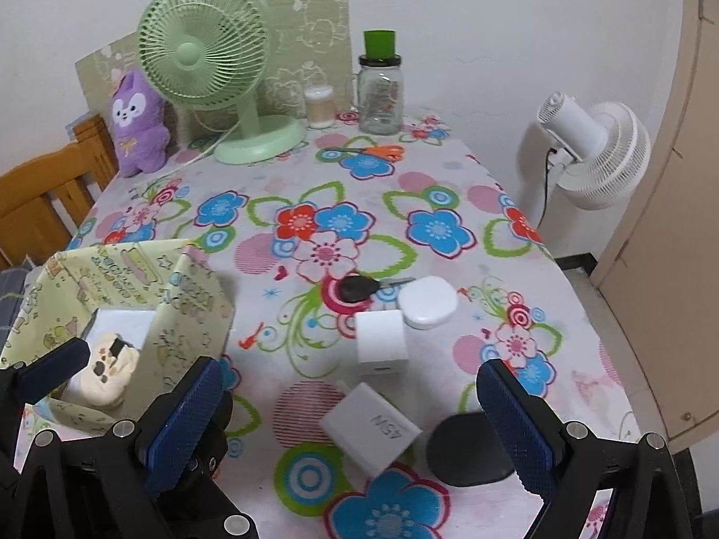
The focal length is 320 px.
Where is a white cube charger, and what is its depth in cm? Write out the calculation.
Position in the image: (380, 342)
Edge pixels: (379, 311), (383, 373)
Size in the image = sqrt((383 - 379)^2 + (373 - 311)^2) = 62 px
True size: about 5.0 cm
Distance = focal length * true size / size in the image = 320 * 5.0 / 62 = 25.8 cm
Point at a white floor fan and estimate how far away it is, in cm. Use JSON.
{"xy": [597, 149], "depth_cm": 50.6}
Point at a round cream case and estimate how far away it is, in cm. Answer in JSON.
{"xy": [109, 368], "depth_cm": 23.4}
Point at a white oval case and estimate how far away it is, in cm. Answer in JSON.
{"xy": [427, 303], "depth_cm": 27.0}
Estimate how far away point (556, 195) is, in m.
0.877
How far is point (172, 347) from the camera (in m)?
0.183
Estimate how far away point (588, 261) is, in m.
1.154
